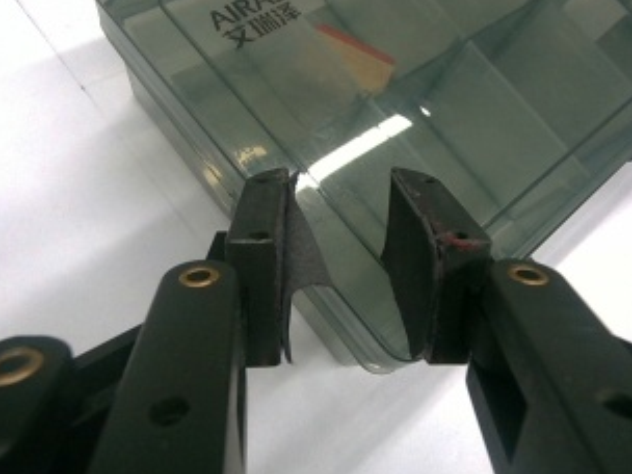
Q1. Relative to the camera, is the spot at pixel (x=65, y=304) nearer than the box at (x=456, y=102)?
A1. yep

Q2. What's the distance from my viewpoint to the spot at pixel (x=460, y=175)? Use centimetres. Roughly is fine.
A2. about 19 centimetres

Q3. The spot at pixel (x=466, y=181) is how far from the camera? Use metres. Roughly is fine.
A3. about 0.19 metres

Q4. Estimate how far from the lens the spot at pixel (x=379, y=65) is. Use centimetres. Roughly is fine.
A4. about 18 centimetres

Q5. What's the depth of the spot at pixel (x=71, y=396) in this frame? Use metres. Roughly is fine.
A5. about 0.06 metres

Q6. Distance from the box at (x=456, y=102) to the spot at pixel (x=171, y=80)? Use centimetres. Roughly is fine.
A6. about 11 centimetres

